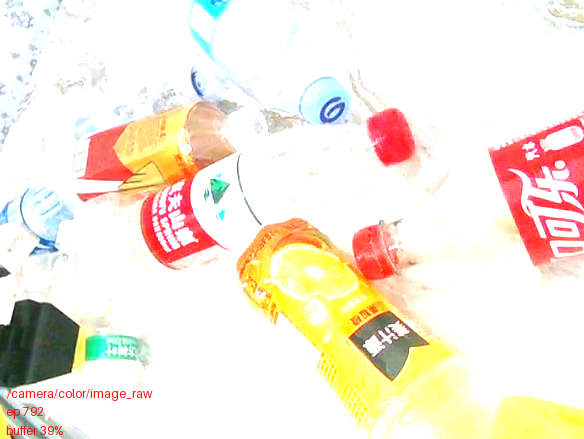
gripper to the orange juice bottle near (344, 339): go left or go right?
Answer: right
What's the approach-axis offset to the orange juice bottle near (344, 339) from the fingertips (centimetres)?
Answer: 12.7
